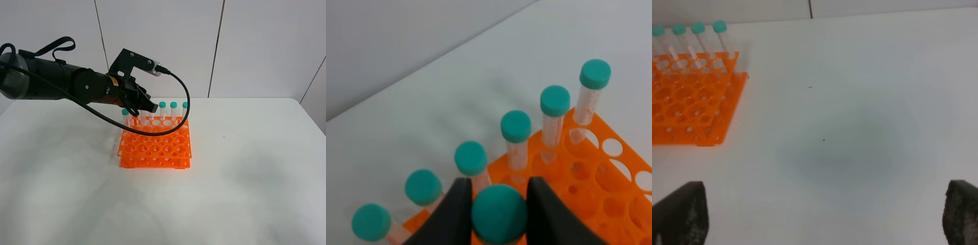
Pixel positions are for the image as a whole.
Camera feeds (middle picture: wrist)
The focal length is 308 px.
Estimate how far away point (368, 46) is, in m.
0.336
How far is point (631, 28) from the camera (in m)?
0.405
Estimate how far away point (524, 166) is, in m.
0.248
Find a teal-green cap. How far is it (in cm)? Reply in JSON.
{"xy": [499, 214], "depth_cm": 10.7}
